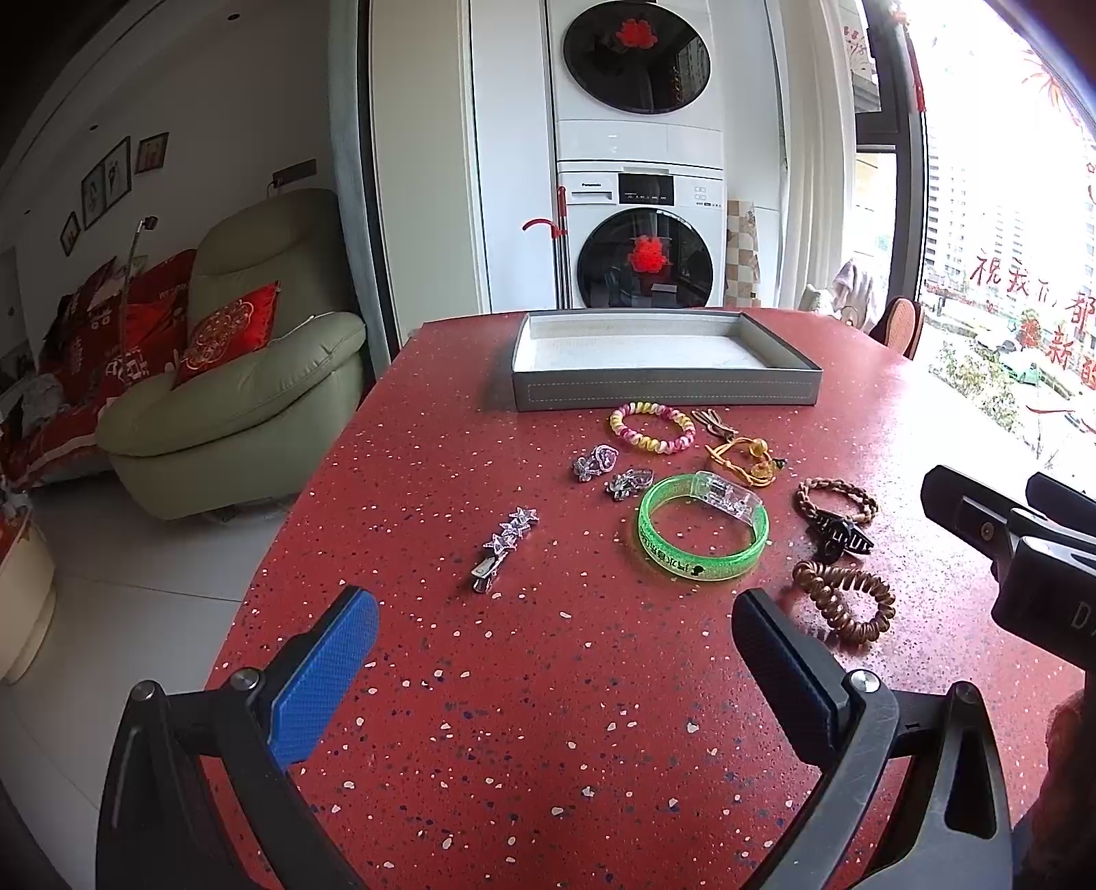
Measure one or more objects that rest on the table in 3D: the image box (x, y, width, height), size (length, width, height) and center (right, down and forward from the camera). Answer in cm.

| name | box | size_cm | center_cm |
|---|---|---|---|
| brown spiral hair tie | [793, 561, 102, 85] | [6.0, 3.5, 2.1] | [14.4, 7.4, 15.9] |

